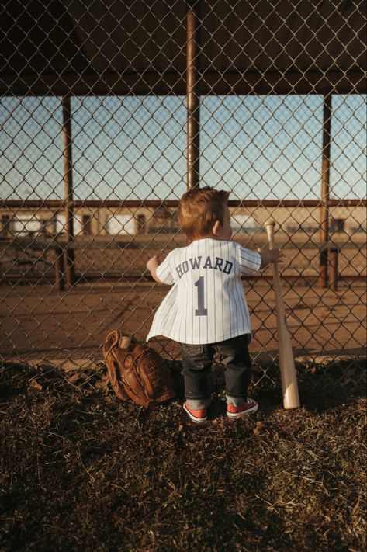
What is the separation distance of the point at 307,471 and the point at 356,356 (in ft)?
3.53

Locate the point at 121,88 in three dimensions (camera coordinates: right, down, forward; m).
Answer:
(-0.75, -2.27, 4.96)

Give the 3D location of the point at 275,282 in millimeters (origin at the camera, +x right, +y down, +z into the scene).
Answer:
(475, 36, 2123)

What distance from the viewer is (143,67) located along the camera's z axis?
15.3 feet

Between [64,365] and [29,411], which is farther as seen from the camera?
[64,365]

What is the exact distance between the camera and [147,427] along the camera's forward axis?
1969mm

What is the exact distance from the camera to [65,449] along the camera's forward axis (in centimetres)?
182

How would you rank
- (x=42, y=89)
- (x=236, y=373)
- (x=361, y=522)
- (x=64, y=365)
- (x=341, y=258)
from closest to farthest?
(x=361, y=522) → (x=236, y=373) → (x=64, y=365) → (x=42, y=89) → (x=341, y=258)

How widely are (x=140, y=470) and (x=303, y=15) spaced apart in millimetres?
3678

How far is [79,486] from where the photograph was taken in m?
1.62

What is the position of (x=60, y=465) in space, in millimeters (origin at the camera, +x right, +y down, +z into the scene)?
(-522, 802, 1734)

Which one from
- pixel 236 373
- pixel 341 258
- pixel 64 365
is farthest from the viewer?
pixel 341 258

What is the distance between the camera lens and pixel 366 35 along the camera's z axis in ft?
12.8

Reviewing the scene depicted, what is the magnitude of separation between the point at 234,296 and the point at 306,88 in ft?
12.3

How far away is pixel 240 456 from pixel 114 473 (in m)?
0.55

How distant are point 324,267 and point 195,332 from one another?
3767 mm

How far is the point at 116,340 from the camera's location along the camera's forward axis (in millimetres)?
2170

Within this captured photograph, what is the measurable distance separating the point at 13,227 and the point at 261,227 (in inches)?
464

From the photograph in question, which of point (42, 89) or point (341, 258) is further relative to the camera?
point (341, 258)

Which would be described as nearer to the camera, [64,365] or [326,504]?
[326,504]

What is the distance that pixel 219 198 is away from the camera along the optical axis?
194 centimetres

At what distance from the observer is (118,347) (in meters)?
2.17

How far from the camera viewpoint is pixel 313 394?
7.49 feet
